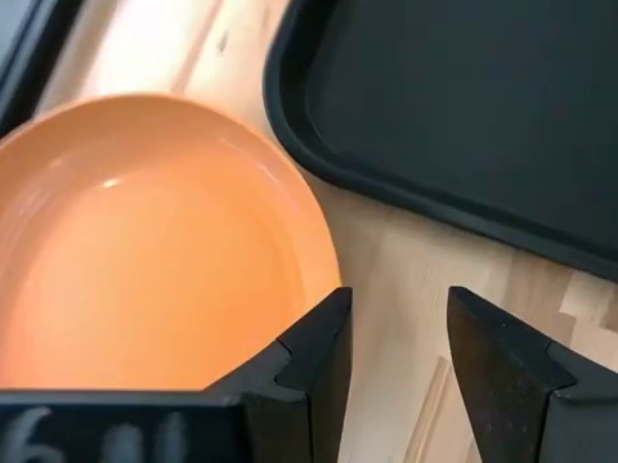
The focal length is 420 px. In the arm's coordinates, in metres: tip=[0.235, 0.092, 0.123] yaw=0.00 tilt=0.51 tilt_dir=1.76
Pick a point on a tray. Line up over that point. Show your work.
Tray: pixel (545, 129)
Going straight down, the gripper lands at: (411, 303)
Error right in the image: about 0.082 m
Error up in the image: about 0.103 m
Image right, in the arm's axes = (cos(yaw), sin(yaw)) = (cos(0.00), sin(0.00)) = (1.000, 0.000)
Image up, in the arm's axes = (-sin(yaw), cos(yaw)) = (0.000, 1.000)
Move = error right * image right + error up * image up = 0.082 * (1.000, 0.000) + 0.103 * (0.000, 1.000) = (0.082, 0.103) m
New position = tip + move = (0.235, 0.092) + (0.082, 0.103) = (0.317, 0.195) m
Distance to move = sqrt(0.082^2 + 0.103^2) = 0.132 m
Lined up before the move (within 0.02 m)? 0.132 >= 0.02, so no
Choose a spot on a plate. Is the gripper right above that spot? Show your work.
Plate: pixel (133, 245)
Going straight down, the gripper lands at: (411, 303)
Error right in the image: about -0.176 m
Error up in the image: about 0.037 m
Image right, in the arm's axes = (cos(yaw), sin(yaw)) = (cos(0.00), sin(0.00)) = (1.000, 0.000)
Image up, in the arm's axes = (-sin(yaw), cos(yaw)) = (0.000, 1.000)
Move = error right * image right + error up * image up = -0.176 * (1.000, 0.000) + 0.037 * (0.000, 1.000) = (-0.176, 0.037) m
New position = tip + move = (0.235, 0.092) + (-0.176, 0.037) = (0.059, 0.129) m
Distance to move = sqrt((-0.176)^2 + 0.037^2) = 0.180 m
Lined up (within 0.02 m)? 0.180 >= 0.02, so no
